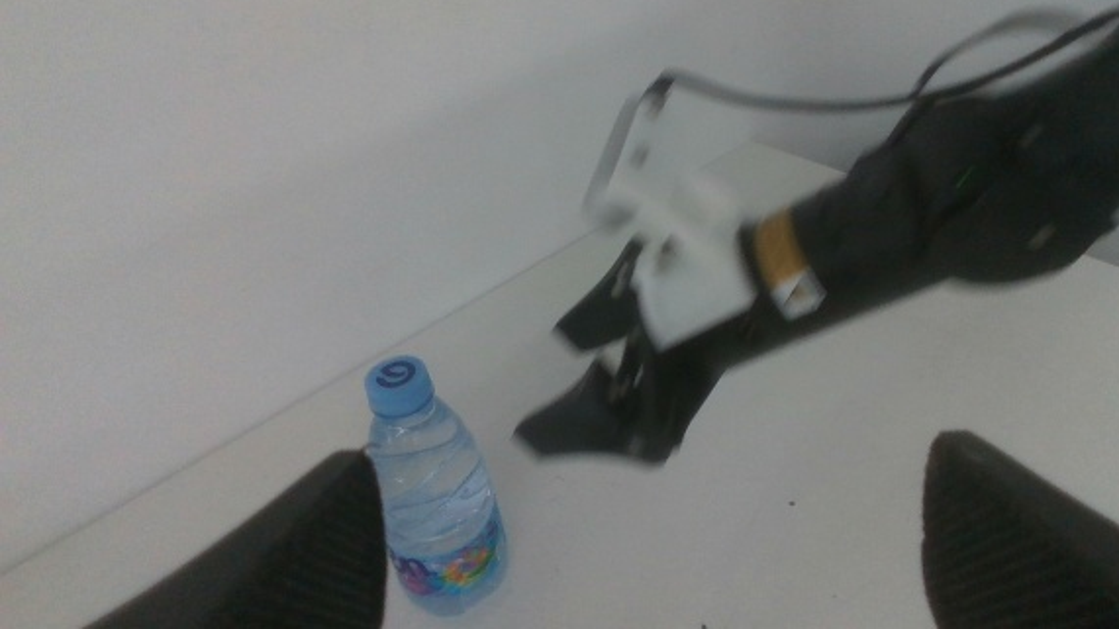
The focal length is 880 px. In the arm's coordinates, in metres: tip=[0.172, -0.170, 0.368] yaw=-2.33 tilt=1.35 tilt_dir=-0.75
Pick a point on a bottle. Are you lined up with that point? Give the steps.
Bottle: at (436, 500)
Spot straight below the gripper: below the image
Gap right in the image ≈ -0.123 m
Gap up in the image ≈ 0.233 m
Image right, in the arm's axes = (cos(yaw), sin(yaw)) = (cos(-2.33), sin(-2.33)) = (-0.688, -0.725)
Image up, in the arm's axes = (-sin(yaw), cos(yaw)) = (0.725, -0.688)
Move = gap right × image right + gap up × image up = -0.123 × (-0.688, -0.725) + 0.233 × (0.725, -0.688) = (0.254, -0.071) m
Goal = tip + move = (0.172, -0.170) + (0.254, -0.071) = (0.426, -0.241) m
Length of the move = √(0.254² + (-0.071)²) = 0.264 m
Lined up (within 0.02 m)? 0.264 ≥ 0.02, so no
